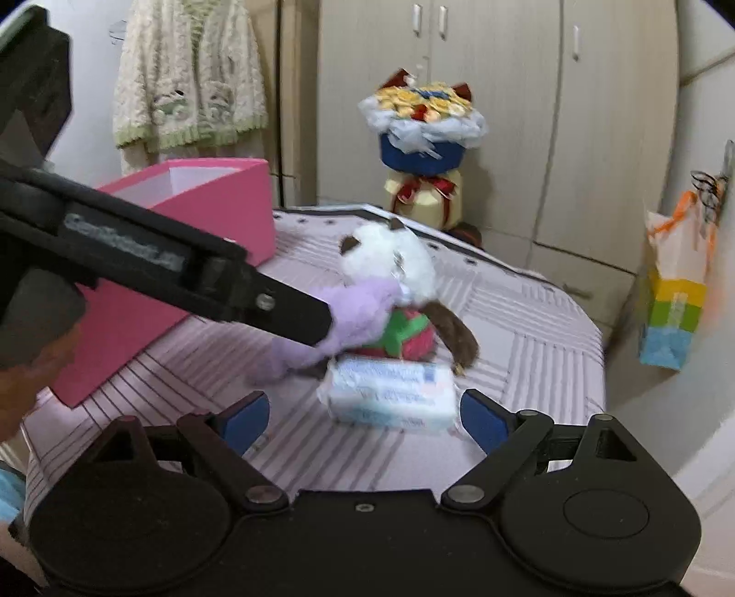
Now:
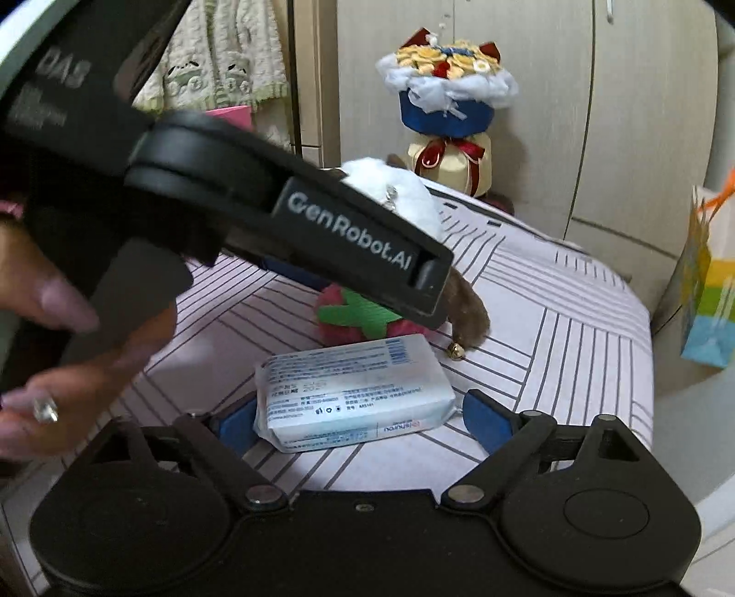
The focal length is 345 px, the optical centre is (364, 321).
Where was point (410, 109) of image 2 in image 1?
[389, 150]
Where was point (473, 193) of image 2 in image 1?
[445, 225]
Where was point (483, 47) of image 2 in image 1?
[457, 89]
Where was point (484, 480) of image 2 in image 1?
on the gripper
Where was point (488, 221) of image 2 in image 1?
[465, 258]
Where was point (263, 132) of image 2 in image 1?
hidden
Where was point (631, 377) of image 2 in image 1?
[586, 382]
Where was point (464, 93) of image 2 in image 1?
[440, 136]
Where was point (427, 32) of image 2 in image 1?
[406, 73]
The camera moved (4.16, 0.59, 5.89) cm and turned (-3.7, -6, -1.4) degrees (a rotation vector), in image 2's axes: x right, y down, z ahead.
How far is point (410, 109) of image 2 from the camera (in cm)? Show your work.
Match in image 1: (389, 150)
Lens distortion: too large to triangulate
Estimated depth: about 57.5 cm
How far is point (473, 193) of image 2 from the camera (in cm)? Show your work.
Match in image 1: (445, 225)
Lens distortion: too large to triangulate
Estimated depth: about 68.0 cm
